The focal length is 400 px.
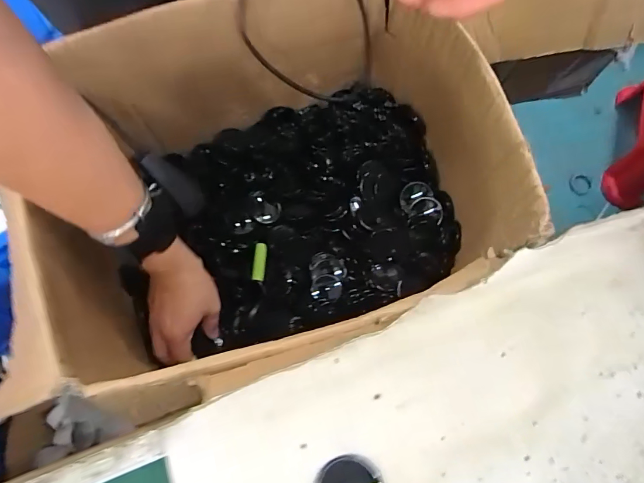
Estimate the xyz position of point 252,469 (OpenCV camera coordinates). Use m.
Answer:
(-0.041, 0.134, 0.226)

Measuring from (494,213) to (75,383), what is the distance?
0.354 metres

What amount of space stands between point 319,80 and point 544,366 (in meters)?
0.393

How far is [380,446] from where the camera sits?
22.7 cm

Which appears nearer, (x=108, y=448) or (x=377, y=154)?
(x=108, y=448)

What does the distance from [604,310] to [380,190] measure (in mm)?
282

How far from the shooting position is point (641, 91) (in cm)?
110.6

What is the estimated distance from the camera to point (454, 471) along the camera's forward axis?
0.224 metres

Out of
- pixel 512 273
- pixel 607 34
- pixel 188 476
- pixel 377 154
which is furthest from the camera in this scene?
pixel 377 154

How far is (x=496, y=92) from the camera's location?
13.45 inches

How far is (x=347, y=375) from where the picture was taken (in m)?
0.242

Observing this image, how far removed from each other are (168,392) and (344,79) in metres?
0.401

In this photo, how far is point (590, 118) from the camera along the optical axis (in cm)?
120.9

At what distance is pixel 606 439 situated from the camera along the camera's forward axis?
23.3cm

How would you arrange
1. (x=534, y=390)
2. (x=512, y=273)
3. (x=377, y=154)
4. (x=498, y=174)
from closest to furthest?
1. (x=534, y=390)
2. (x=512, y=273)
3. (x=498, y=174)
4. (x=377, y=154)

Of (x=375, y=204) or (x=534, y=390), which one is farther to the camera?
(x=375, y=204)

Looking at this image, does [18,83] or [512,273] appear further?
[512,273]

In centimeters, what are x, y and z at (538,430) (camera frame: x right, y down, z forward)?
(13.2, 11.5, 23.6)

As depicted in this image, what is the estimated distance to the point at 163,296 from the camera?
0.387 meters

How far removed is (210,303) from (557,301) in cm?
30.7

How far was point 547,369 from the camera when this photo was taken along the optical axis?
0.249 metres

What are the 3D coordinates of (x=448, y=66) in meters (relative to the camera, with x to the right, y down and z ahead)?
(0.119, -0.162, 0.394)
